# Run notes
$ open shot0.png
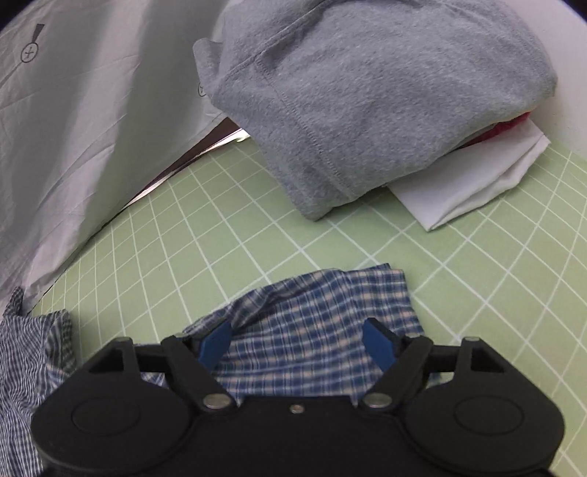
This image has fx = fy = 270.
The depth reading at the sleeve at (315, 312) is 182 mm.
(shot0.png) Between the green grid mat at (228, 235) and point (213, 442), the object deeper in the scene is the green grid mat at (228, 235).
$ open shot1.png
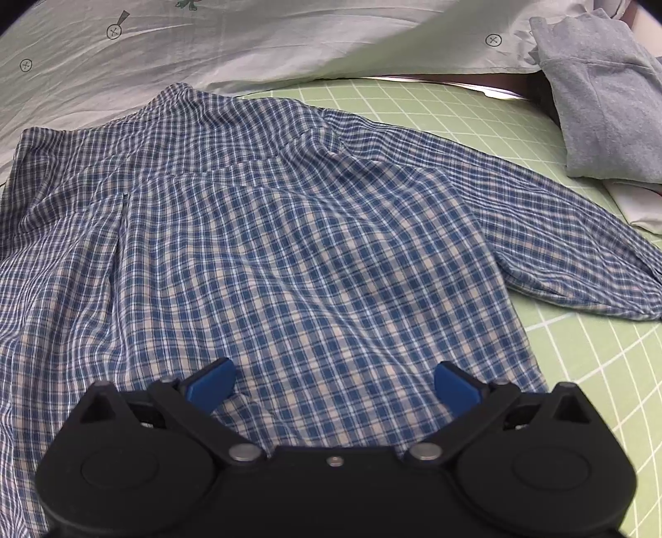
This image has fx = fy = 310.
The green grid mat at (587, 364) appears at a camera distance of 155 mm.
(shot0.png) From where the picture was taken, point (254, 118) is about 199 mm away.
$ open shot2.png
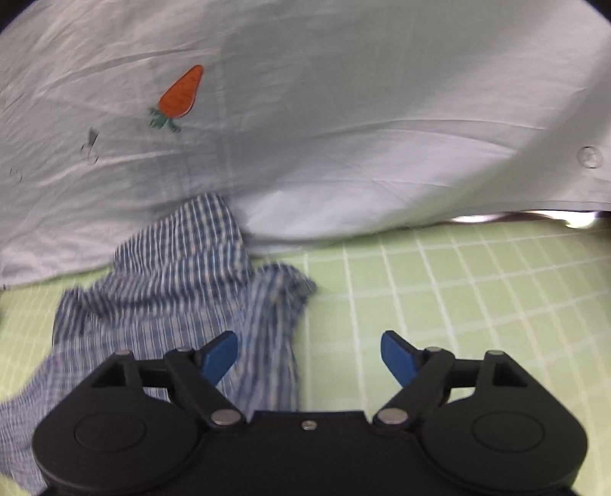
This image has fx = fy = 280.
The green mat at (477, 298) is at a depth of 219 mm.
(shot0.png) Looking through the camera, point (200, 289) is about 235 mm away.
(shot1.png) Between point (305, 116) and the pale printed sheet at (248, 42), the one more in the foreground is point (305, 116).
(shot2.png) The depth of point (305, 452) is 46 mm.
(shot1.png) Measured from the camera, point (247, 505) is 40 mm away.
